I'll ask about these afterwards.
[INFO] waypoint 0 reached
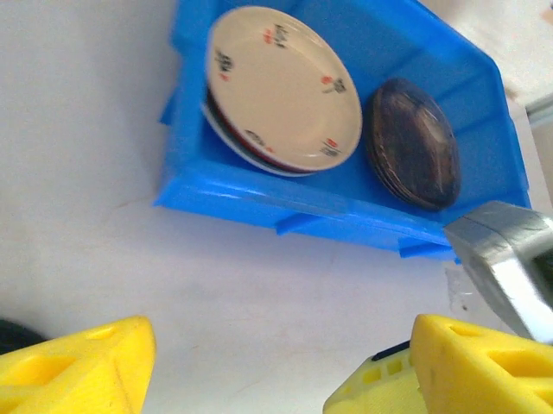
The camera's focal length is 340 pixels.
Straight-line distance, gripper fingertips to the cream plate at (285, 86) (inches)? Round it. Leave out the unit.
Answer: 10
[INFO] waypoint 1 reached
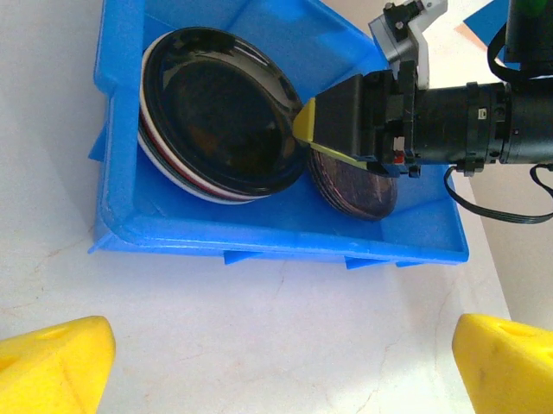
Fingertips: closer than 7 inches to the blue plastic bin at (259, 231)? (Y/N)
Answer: Y.
